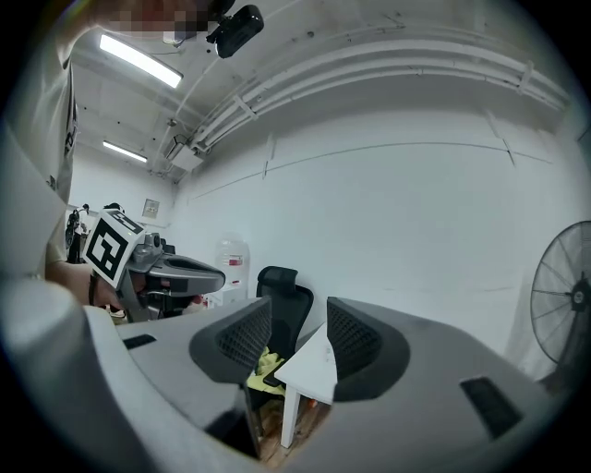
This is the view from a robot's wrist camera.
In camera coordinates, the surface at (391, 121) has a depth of 36.2 inches.
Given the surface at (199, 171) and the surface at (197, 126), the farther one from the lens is the surface at (199, 171).
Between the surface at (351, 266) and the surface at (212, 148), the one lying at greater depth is the surface at (212, 148).
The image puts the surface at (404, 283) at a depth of 28.8 inches.
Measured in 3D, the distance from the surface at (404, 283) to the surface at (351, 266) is 14.8 inches.
